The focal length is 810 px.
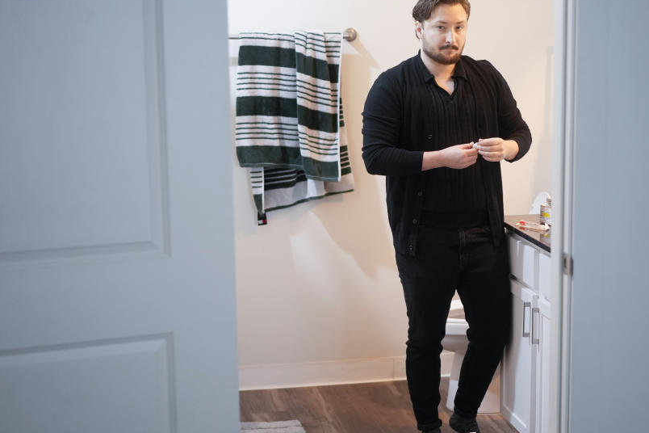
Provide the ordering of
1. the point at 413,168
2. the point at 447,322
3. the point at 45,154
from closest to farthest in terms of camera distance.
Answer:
1. the point at 45,154
2. the point at 413,168
3. the point at 447,322

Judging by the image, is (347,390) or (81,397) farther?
(347,390)

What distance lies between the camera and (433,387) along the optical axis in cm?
275

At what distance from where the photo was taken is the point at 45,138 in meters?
1.55

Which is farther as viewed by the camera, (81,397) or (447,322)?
(447,322)

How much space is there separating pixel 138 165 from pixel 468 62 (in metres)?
1.51

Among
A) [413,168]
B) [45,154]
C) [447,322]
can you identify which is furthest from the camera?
[447,322]

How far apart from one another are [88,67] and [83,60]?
0.6 inches

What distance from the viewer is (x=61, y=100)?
1.54 metres

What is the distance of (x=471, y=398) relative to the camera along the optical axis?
2856 millimetres

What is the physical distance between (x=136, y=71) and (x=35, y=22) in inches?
7.7

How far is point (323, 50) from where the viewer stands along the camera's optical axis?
3.34 m

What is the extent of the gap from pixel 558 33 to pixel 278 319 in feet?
6.82

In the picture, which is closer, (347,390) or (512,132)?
(512,132)

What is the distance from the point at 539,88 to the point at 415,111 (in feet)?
3.86

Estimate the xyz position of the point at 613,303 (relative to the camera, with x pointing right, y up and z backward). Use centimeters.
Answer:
(67, -20, -187)

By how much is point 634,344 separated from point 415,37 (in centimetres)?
195

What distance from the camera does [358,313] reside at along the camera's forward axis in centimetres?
362

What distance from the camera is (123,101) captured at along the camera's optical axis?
5.17 ft

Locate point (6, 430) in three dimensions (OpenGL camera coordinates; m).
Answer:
(-0.61, -0.41, -1.57)

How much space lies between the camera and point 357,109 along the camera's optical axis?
3.49 metres

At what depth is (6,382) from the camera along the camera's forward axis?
1.56m

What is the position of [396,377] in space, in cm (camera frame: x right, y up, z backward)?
(32, -72, -363)
